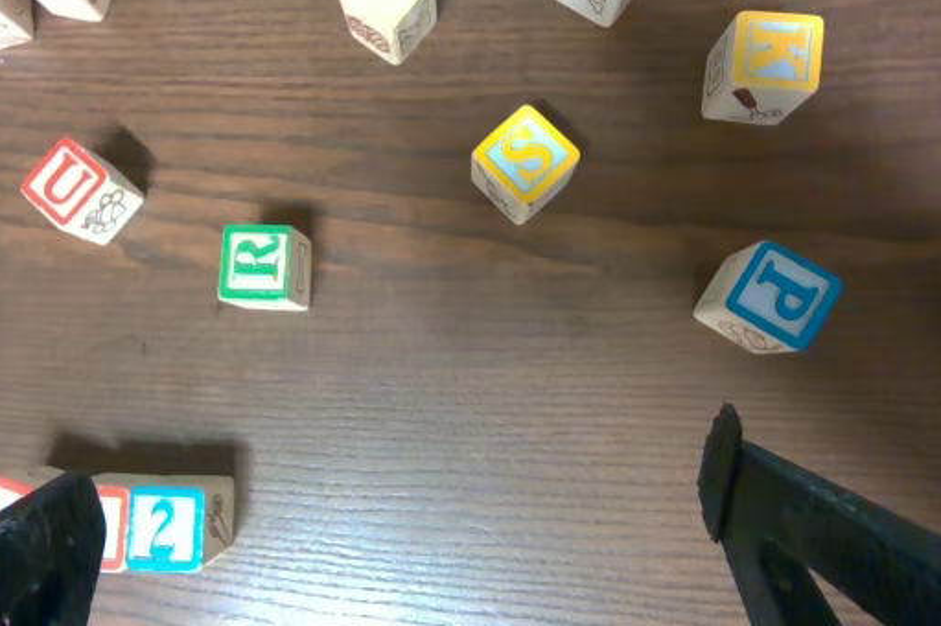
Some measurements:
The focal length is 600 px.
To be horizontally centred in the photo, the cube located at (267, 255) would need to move right.
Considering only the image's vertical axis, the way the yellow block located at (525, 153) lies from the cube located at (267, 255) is up.
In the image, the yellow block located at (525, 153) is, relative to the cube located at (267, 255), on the right.
